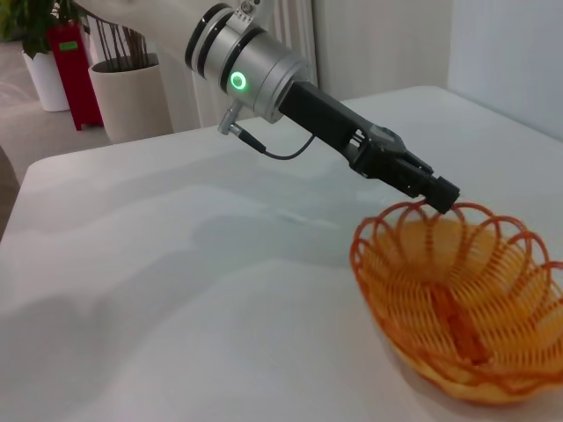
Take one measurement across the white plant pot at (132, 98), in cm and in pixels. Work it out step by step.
Real size ~ 26.6 cm
Edge pixels: (98, 106), (164, 91)
Size in the image = sqrt((164 - 98)**2 + (106 - 91)**2) = 68 px
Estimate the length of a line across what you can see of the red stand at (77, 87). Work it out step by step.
Real size ~ 47.9 cm
Edge pixels: (62, 26), (87, 124)
Size in the image = sqrt((87 - 62)**2 + (124 - 26)**2) = 101 px
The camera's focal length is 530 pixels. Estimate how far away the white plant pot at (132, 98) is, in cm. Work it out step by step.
Depth = focal length * real size / size in the image = 530 * 26.6 / 68 = 207.3 cm
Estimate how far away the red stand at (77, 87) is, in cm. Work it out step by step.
Depth = focal length * real size / size in the image = 530 * 47.9 / 101 = 251.4 cm
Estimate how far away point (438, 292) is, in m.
0.39
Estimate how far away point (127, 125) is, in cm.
217.2
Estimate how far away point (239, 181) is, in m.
0.60
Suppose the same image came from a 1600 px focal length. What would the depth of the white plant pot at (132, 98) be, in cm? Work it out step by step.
Depth = focal length * real size / size in the image = 1600 * 26.6 / 68 = 625.9 cm
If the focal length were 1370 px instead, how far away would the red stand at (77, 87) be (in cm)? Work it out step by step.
Depth = focal length * real size / size in the image = 1370 * 47.9 / 101 = 649.7 cm
